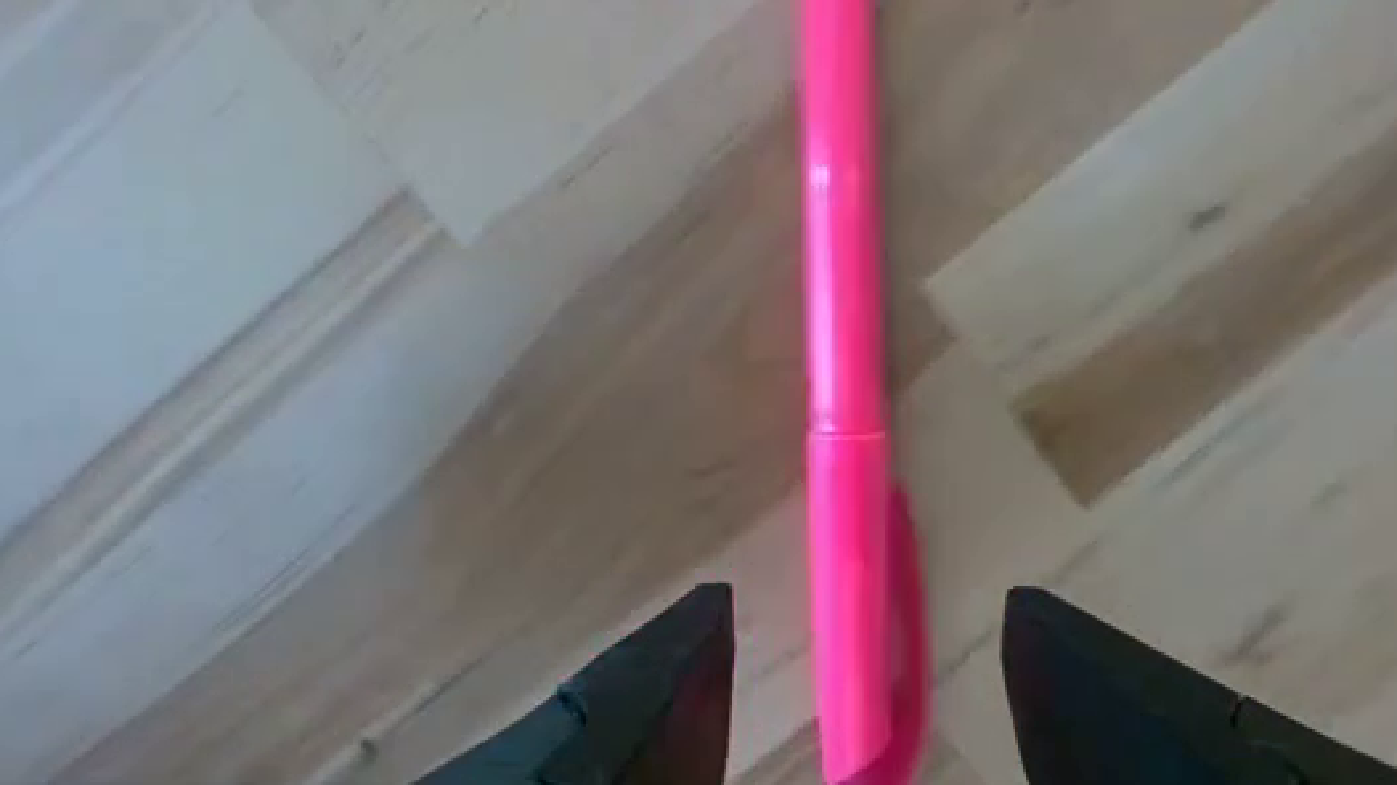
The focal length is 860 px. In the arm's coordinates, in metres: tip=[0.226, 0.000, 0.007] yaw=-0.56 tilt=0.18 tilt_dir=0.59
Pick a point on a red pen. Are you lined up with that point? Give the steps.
Red pen: at (854, 499)
Going straight down, the gripper lands at: (867, 588)
Error right in the picture ≈ -0.003 m
Error up in the picture ≈ 0.014 m
Picture right, in the arm's axes = (cos(yaw), sin(yaw)) = (cos(-0.56), sin(-0.56)) = (0.847, -0.531)
Picture up, in the arm's axes = (-sin(yaw), cos(yaw)) = (0.531, 0.847)
Move = error right × picture right + error up × picture up = -0.003 × (0.847, -0.531) + 0.014 × (0.531, 0.847) = (0.005, 0.013) m
New position = tip + move = (0.226, 0.000) + (0.005, 0.013) = (0.231, 0.013) m
Distance to move = √(0.005² + 0.013²) = 0.014 m
Lined up (within 0.02 m)? 0.014 < 0.02, so yes
